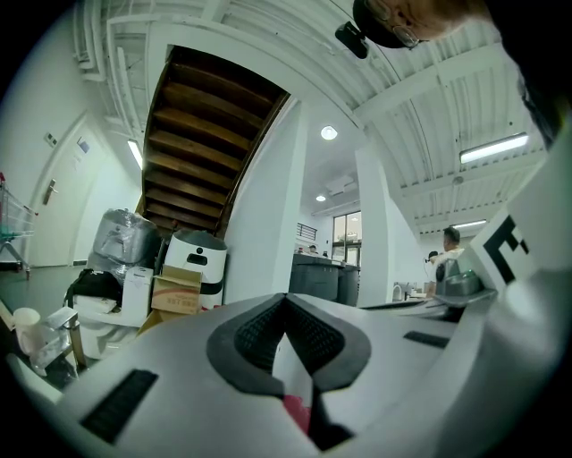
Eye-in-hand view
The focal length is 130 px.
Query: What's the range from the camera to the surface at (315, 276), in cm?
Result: 88.5 centimeters or so.
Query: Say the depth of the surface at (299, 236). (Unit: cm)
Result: Approximately 634.3 centimeters.
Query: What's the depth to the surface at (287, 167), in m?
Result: The surface at (287, 167) sits about 0.796 meters away.
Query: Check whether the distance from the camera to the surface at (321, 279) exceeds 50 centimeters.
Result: Yes
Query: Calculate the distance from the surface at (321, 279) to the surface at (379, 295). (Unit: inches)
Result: Close to 19.8 inches.
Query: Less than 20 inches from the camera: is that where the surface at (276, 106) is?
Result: No
